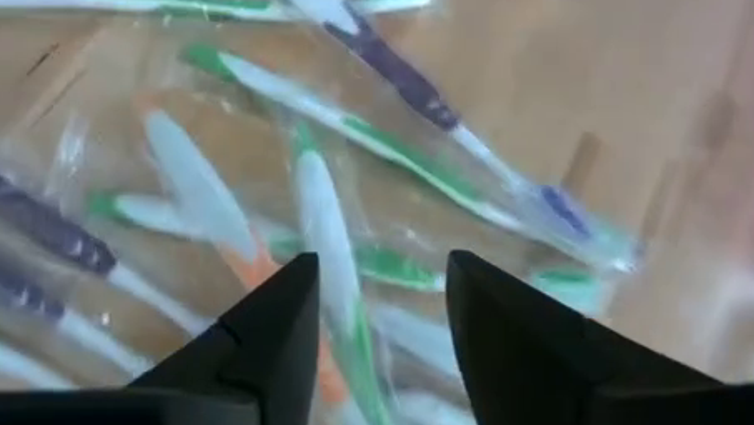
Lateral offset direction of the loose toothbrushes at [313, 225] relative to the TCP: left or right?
left
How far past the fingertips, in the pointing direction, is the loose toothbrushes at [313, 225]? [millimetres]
73 millimetres
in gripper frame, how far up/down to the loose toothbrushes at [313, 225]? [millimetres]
down: 21 millimetres
